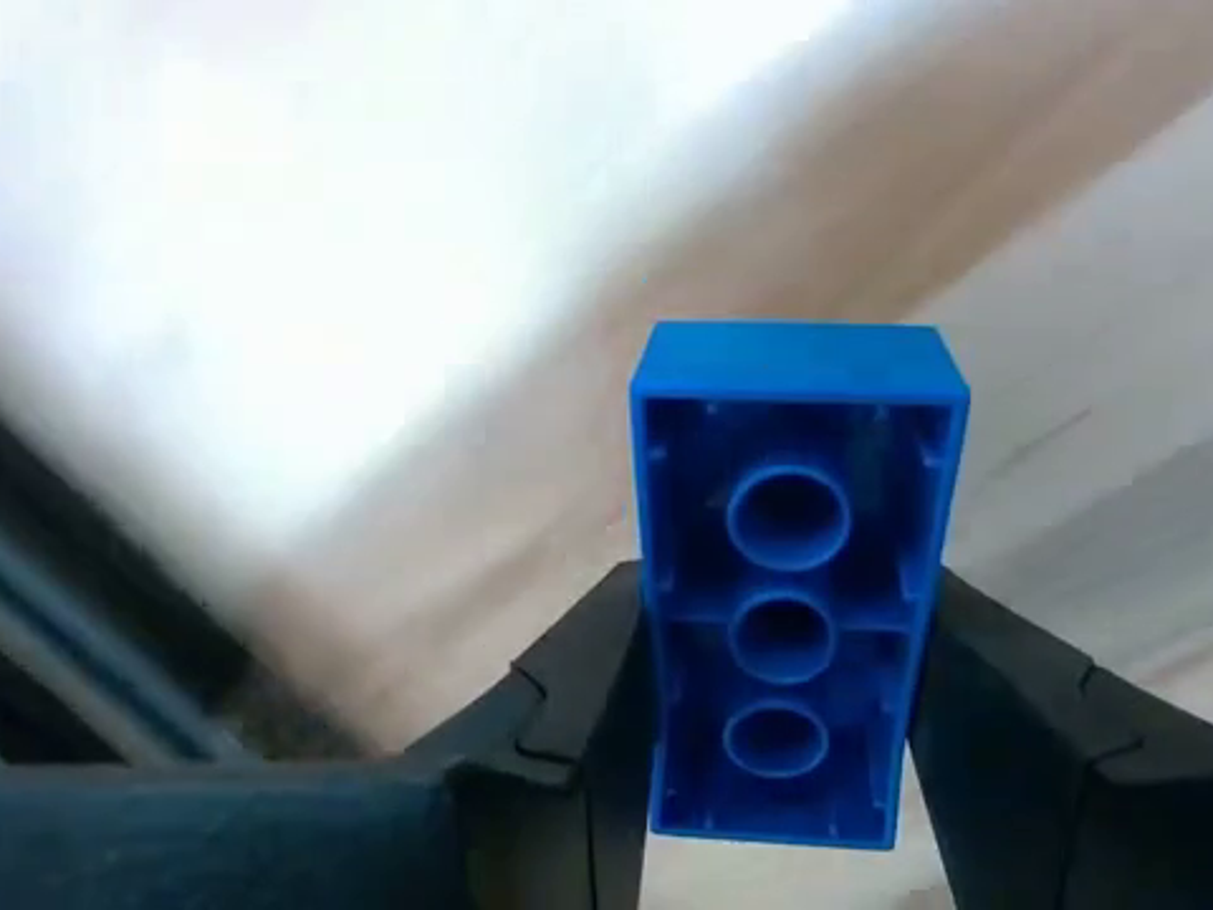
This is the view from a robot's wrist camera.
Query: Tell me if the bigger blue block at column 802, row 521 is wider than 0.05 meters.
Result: no
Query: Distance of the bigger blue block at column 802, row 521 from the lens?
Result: 0.086 meters
